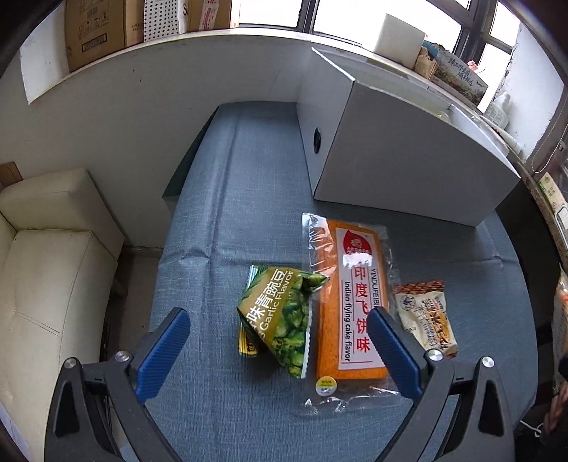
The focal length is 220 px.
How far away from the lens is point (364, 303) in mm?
144

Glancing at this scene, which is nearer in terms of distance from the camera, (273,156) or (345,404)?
(345,404)

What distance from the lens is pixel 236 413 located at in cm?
10.8

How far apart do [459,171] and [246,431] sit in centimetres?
29.1

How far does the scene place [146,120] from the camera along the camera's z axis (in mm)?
316

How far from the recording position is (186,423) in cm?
9.7

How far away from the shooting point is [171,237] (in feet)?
0.561

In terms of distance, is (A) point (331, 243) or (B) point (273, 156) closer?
(A) point (331, 243)

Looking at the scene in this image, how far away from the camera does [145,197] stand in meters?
0.499

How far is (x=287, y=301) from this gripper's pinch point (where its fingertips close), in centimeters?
1.6

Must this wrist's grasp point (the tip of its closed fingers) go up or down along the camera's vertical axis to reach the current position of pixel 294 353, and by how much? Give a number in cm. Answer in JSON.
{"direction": "down", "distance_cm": 2.3}

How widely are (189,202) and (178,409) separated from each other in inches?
6.81

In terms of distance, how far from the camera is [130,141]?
0.347 meters

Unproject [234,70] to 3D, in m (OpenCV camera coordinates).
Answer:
(-0.074, -0.286, 0.264)

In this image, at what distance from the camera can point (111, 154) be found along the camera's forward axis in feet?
1.192

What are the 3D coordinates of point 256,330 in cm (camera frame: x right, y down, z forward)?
(-1.3, 4.6, 11.2)

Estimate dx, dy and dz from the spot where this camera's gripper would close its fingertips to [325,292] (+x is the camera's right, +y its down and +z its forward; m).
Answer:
(0.032, -0.003, 0.018)

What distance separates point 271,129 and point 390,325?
27.8 cm

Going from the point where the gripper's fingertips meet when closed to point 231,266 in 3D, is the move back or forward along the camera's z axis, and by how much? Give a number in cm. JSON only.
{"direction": "forward", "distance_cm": 3.1}

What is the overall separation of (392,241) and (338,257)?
77 millimetres

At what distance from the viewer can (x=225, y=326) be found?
0.138 meters

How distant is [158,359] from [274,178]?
192 mm

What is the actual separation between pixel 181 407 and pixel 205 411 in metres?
0.016

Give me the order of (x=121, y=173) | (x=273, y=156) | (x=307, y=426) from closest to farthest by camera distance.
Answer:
1. (x=307, y=426)
2. (x=273, y=156)
3. (x=121, y=173)

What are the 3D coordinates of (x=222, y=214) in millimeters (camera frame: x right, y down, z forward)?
(-51, -28, 185)

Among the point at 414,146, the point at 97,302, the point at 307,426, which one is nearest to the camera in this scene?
the point at 307,426
